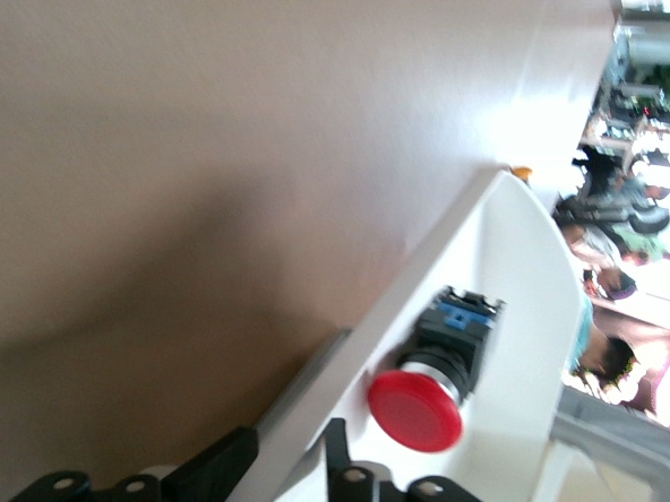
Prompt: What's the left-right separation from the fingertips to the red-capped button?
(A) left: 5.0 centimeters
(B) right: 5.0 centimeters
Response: B

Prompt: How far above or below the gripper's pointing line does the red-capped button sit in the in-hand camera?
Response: Up: 0.7 centimeters

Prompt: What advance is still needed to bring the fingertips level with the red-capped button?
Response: 1.8 centimeters

